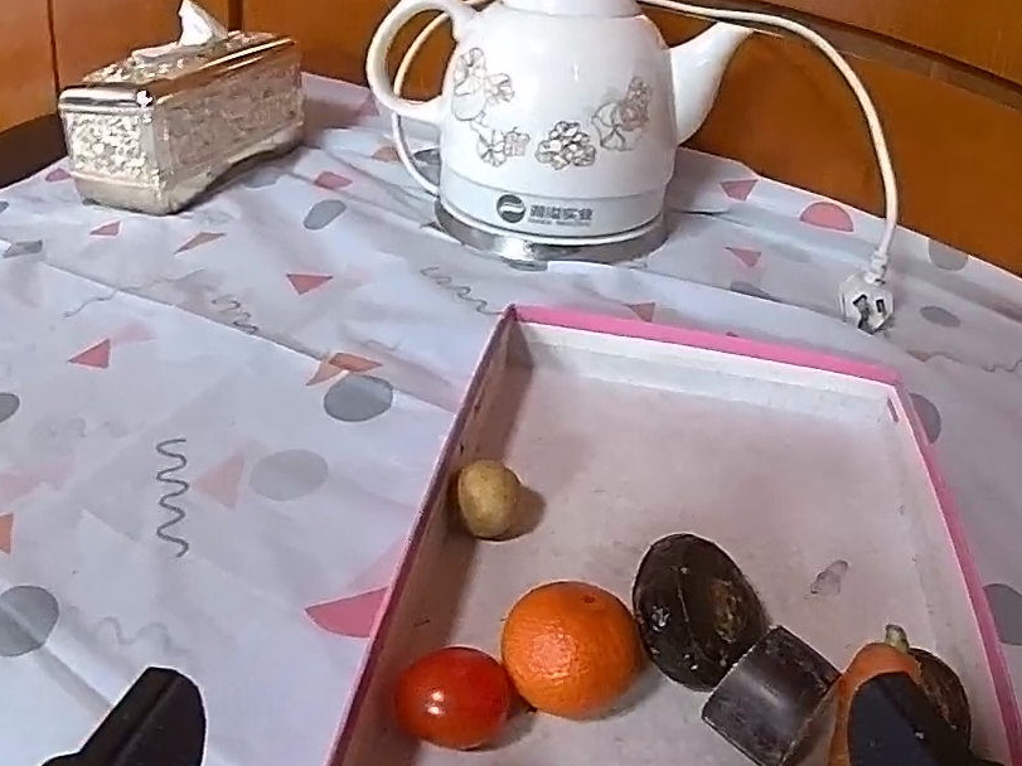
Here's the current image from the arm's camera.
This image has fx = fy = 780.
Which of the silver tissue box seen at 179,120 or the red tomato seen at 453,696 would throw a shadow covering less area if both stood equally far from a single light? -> the red tomato
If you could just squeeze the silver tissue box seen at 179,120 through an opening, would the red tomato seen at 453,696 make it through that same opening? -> yes
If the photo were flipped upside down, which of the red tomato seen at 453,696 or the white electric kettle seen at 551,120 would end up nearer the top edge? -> the red tomato
